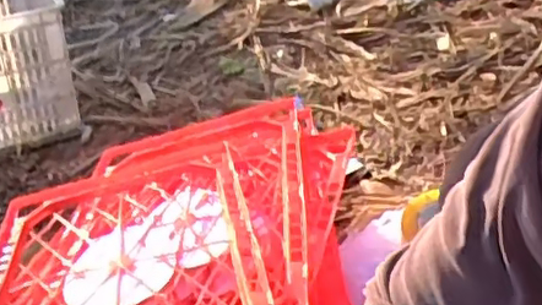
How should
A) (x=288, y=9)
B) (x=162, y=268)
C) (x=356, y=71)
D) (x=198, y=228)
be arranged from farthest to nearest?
(x=288, y=9)
(x=356, y=71)
(x=198, y=228)
(x=162, y=268)

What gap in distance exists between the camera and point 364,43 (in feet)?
4.953

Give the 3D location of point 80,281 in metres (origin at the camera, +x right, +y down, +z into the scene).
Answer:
(-0.196, 0.132, 0.778)

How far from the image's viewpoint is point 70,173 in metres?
1.282

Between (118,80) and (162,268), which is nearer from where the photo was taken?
(162,268)

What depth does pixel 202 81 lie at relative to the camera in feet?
4.827

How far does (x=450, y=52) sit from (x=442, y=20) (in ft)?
0.349

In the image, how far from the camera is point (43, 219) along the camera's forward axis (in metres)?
0.903

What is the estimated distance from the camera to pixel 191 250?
81.1 centimetres

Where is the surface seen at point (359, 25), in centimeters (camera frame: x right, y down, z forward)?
(18.8, -27.0, 156.1)

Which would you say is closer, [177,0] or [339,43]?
[339,43]

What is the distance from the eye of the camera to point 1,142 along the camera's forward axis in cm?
131.1

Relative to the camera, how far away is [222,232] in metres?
0.824

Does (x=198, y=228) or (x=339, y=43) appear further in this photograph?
(x=339, y=43)

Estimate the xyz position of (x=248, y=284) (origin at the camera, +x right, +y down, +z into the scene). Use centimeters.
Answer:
(-2.1, 12.6, 71.6)

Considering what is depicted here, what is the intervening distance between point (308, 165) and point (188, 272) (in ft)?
0.725

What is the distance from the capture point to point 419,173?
116.0 centimetres

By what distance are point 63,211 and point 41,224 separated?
3.9 centimetres

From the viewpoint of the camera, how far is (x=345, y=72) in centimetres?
145.5

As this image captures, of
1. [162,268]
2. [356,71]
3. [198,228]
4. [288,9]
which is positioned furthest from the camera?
[288,9]

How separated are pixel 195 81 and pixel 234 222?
69.7 cm

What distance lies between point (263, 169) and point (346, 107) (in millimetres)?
458

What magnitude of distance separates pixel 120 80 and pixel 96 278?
729 millimetres
